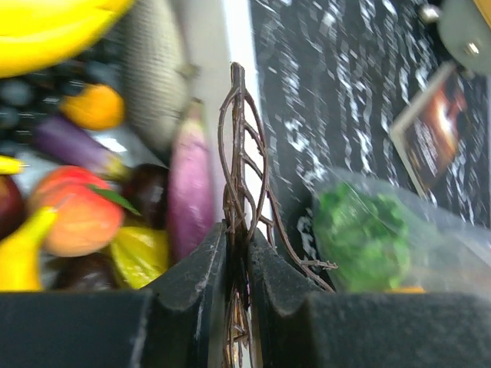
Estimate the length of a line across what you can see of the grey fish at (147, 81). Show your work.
True size ≈ 5.4 cm
Edges: (123, 82), (191, 80)
Size in the image = √((191 - 123)² + (82 - 80)²) = 68 px
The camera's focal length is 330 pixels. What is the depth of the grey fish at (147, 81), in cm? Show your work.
Distance = focal length × true size / size in the image = 330 × 5.4 / 68 = 26.2 cm
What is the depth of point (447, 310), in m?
0.031
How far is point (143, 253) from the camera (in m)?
0.297
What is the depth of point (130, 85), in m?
0.267
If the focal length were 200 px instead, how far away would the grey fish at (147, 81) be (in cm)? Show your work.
Distance = focal length × true size / size in the image = 200 × 5.4 / 68 = 15.9 cm
